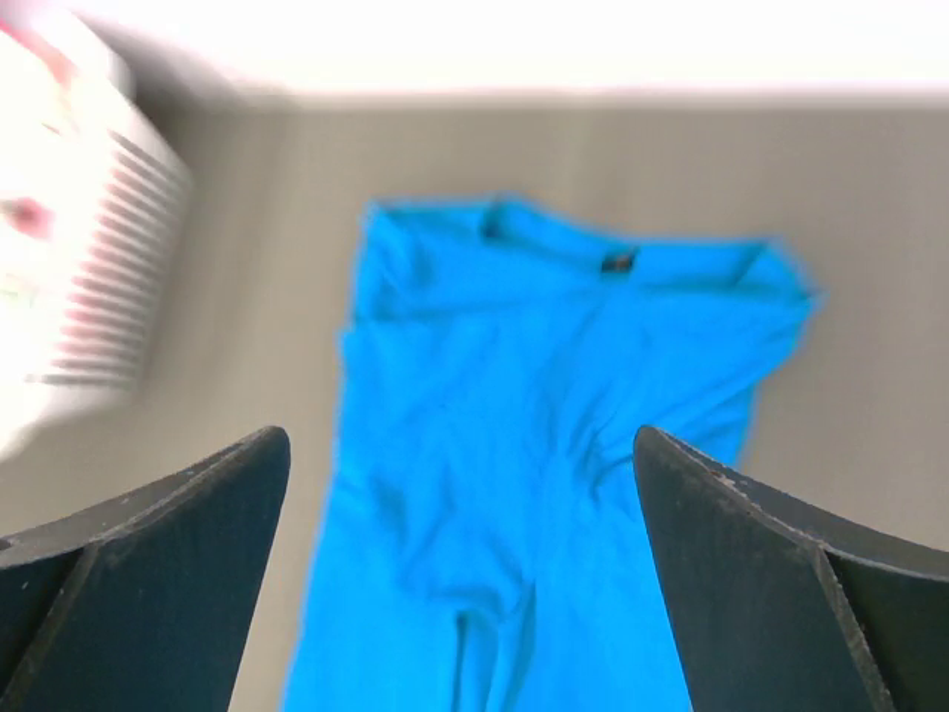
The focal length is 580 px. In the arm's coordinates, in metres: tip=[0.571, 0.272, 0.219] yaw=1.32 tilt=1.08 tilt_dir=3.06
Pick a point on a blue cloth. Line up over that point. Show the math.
Blue cloth: at (485, 579)
Where the gripper would land: (562, 456)
Error right in the picture ≈ -0.045 m
Error up in the picture ≈ -0.068 m
Picture right, in the arm's axes = (cos(yaw), sin(yaw)) = (cos(1.32), sin(1.32)) = (0.248, 0.969)
Picture up, in the arm's axes = (-sin(yaw), cos(yaw)) = (-0.969, 0.248)
Move = error right · picture right + error up · picture up = -0.045 · (0.248, 0.969) + (-0.068) · (-0.969, 0.248) = (0.055, -0.060) m
Target = tip + move = (0.571, 0.272) + (0.055, -0.060) = (0.626, 0.212) m
Length of the move = √(0.055² + (-0.060)²) = 0.081 m
Lined up already (within 0.02 m)? 0.081 ≥ 0.02, so no
